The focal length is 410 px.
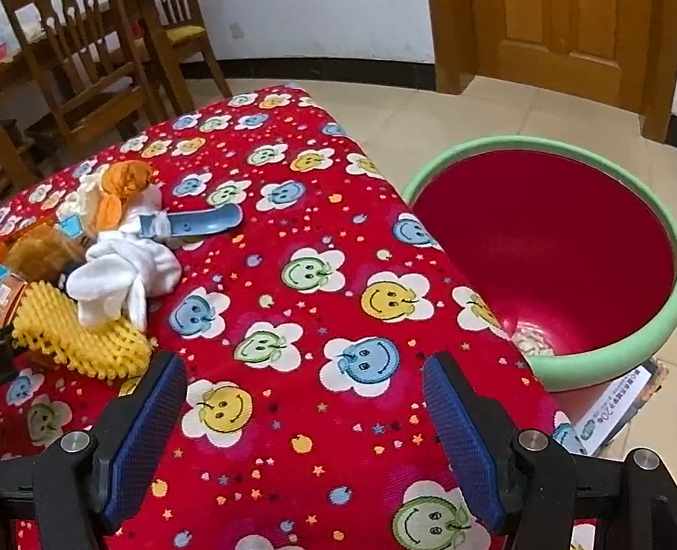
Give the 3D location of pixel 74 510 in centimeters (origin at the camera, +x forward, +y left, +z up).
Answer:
(5.1, 4.3, -4.1)

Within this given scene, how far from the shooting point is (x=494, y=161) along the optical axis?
0.363m

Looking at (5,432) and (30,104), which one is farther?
(30,104)

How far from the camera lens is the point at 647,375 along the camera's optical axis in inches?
15.92

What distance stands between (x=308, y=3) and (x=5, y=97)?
1.345 metres

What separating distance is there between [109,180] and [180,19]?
1792 millimetres

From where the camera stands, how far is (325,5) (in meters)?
1.573

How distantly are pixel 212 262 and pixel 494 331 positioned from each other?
0.180m

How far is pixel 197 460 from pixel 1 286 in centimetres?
18.1

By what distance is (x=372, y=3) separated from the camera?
145.8 cm

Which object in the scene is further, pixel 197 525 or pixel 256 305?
pixel 256 305

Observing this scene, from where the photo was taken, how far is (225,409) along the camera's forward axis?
192 millimetres

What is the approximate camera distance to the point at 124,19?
3.340 feet

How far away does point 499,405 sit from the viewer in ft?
0.291

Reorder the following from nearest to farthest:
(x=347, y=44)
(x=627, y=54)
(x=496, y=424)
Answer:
(x=496, y=424), (x=627, y=54), (x=347, y=44)

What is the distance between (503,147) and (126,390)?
36.2 centimetres

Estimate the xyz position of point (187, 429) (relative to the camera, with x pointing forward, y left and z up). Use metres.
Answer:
(0.186, 0.073, -0.078)

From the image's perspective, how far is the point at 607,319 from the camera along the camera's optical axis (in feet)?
1.210

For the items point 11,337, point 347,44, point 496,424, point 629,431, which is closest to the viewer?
point 496,424

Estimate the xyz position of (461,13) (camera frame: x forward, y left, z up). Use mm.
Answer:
(1393, -521, 1043)

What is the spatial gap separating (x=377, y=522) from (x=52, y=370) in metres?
0.222

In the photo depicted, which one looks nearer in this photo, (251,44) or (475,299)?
(475,299)

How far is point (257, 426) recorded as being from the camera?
0.606ft
